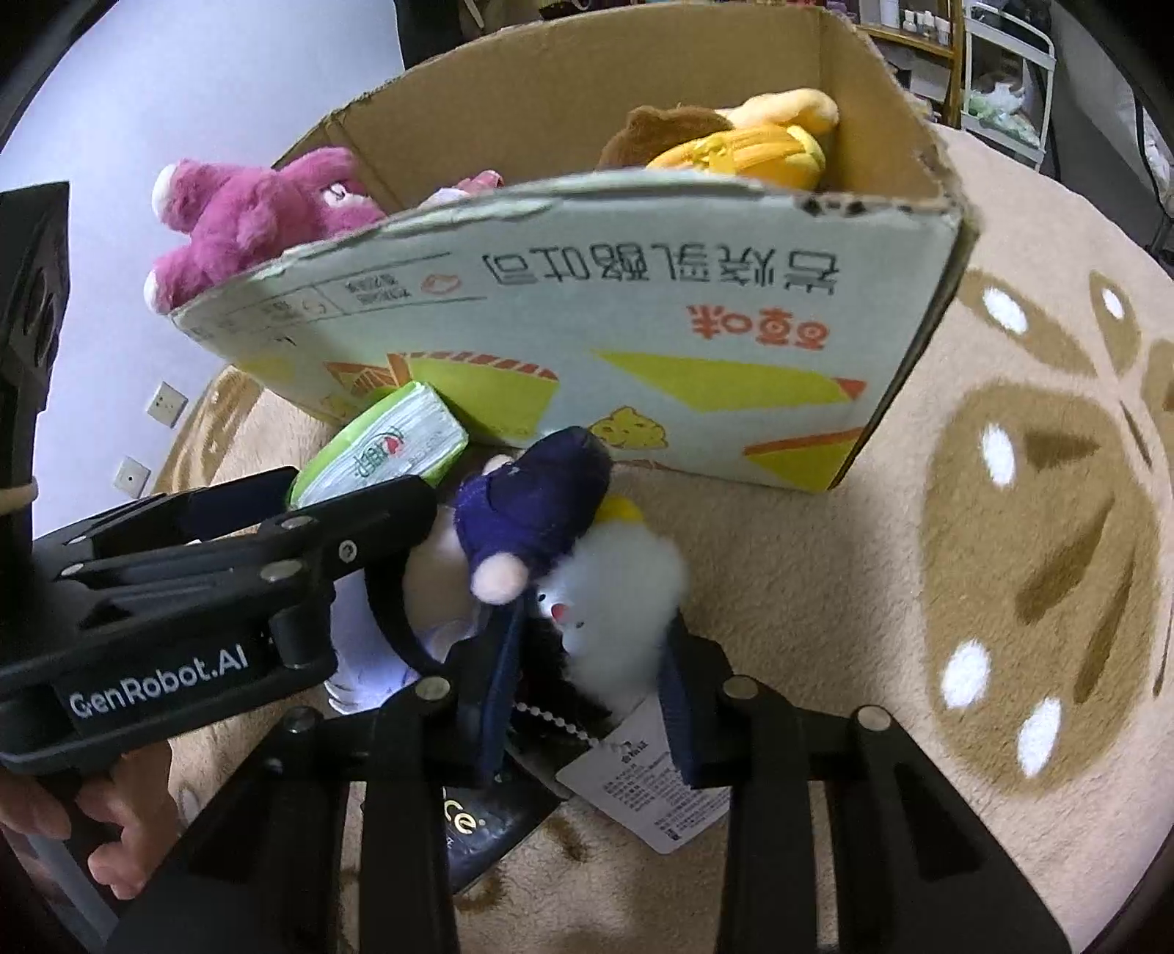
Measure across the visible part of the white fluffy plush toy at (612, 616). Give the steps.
Real size: about 4.2 cm
Edges: (565, 673), (672, 544)
Apparent size = sqrt((672 - 565)^2 + (673 - 544)^2) = 168 px
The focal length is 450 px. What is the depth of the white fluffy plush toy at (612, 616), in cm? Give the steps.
Distance from the camera = focal length * real size / apparent size = 450 * 4.2 / 168 = 11.2 cm
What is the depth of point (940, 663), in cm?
9.9
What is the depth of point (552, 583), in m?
0.10
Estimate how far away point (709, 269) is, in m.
0.06
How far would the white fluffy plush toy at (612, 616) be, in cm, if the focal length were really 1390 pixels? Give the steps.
Distance from the camera = focal length * real size / apparent size = 1390 * 4.2 / 168 = 34.8 cm
